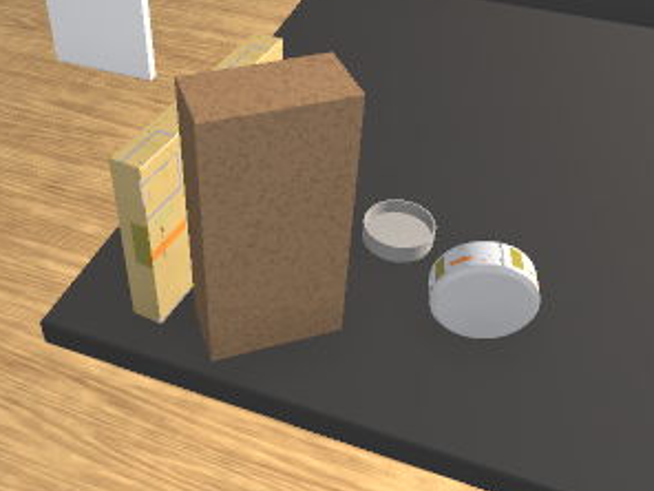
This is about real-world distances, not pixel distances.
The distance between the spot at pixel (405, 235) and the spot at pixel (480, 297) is 138 millimetres.
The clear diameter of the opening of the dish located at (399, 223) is 64 millimetres.
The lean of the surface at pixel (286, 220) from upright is 0°.
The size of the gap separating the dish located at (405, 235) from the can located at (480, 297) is 56 millimetres.
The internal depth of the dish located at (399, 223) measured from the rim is 14 millimetres.
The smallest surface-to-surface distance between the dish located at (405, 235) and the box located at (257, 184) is 65 millimetres.
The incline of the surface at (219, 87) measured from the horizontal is 0°.
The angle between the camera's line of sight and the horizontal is 43°.
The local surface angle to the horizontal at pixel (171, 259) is 90°.
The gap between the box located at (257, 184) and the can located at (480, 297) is 69 millimetres.
